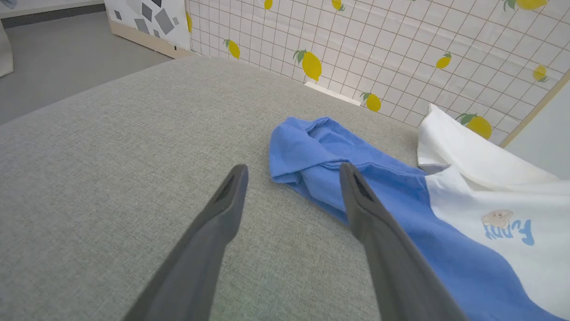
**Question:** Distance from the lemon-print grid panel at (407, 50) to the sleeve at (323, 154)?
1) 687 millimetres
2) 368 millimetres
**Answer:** 1

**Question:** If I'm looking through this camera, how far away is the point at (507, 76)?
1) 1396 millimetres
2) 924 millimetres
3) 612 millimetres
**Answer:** 3

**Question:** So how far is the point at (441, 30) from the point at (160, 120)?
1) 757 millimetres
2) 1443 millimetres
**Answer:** 1

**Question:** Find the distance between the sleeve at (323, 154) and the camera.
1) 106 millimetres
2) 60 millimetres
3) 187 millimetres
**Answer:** 3

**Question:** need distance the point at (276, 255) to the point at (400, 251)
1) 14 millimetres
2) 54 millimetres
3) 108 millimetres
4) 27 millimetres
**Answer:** 3

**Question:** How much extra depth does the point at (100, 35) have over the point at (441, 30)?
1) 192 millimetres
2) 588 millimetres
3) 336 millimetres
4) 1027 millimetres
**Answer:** 2

